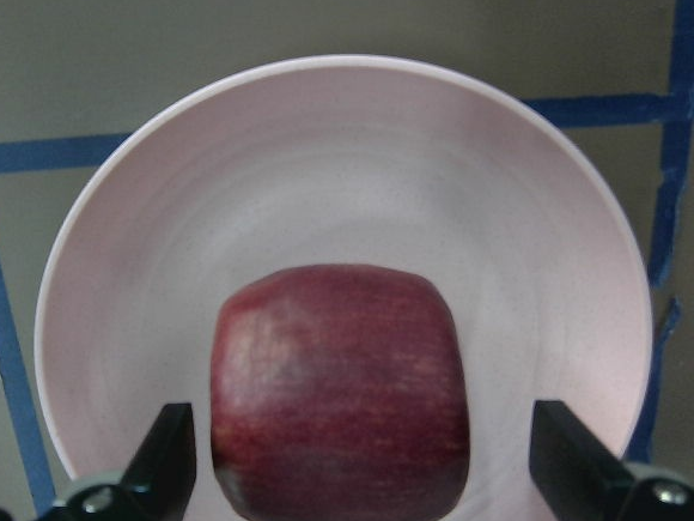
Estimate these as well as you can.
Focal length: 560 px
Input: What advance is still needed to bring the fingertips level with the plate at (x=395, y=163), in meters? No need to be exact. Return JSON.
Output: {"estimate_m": 0.04}
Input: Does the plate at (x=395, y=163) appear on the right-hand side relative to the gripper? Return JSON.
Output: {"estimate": true}
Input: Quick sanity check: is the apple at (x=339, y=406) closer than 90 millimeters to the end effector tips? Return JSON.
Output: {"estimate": true}
